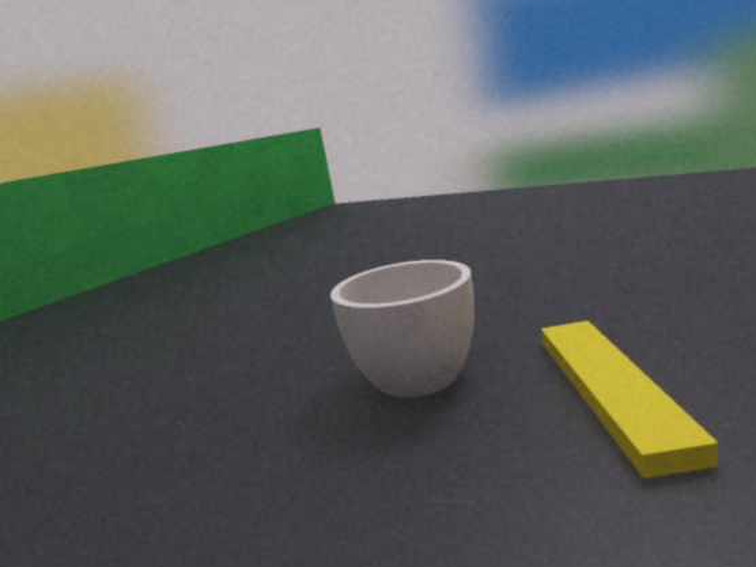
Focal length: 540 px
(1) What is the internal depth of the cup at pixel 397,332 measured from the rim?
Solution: 5.0 cm
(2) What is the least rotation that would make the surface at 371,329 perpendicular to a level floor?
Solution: 3°
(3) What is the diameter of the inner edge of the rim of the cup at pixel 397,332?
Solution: 6.2 cm
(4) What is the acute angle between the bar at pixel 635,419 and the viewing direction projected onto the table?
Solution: 3°
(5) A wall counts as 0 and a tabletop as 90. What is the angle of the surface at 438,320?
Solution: 3°
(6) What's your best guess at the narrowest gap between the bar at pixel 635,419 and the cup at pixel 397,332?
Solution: 4.0 cm
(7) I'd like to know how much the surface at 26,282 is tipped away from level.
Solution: 90°
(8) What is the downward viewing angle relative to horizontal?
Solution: 16°
